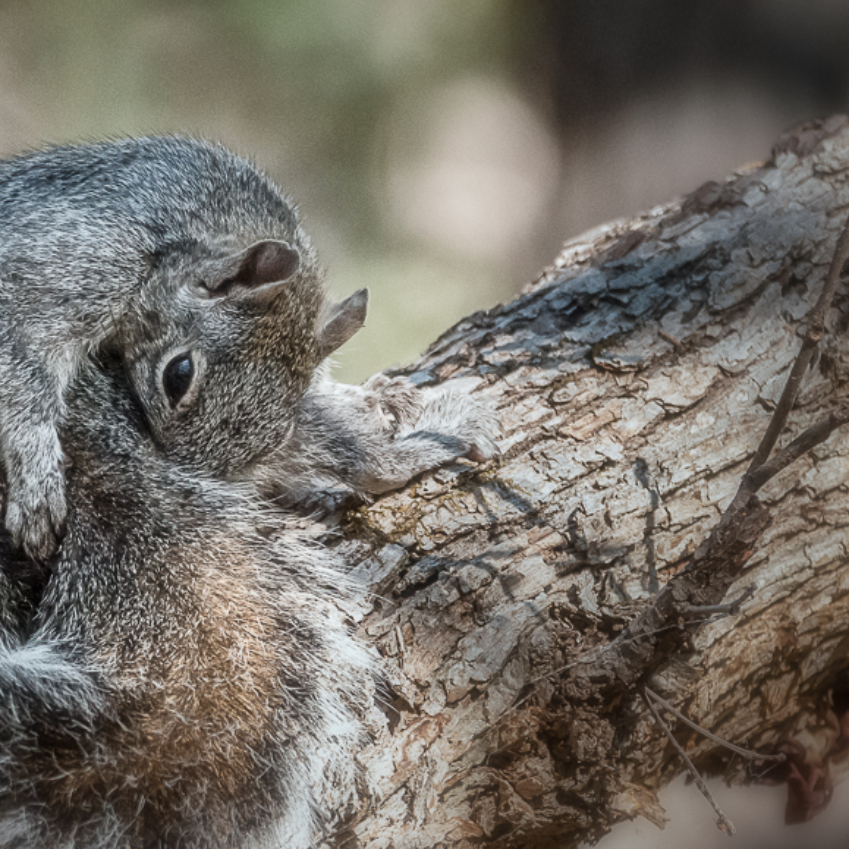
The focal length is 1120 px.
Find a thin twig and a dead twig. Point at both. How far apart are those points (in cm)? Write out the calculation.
Thin twig: at (830, 279), depth ≈ 23.1 cm
Dead twig: at (692, 769), depth ≈ 24.3 cm
Offset across the image ≈ 10.7 cm
Depth offset = 24.3 − 23.1 = 1.2 cm
Total distance = √(offset across the image² + depth offset²) = √(10.7² + 1.2²) = 10.8 cm
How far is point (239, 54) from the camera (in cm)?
26.9
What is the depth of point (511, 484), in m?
0.27
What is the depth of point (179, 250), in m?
0.29
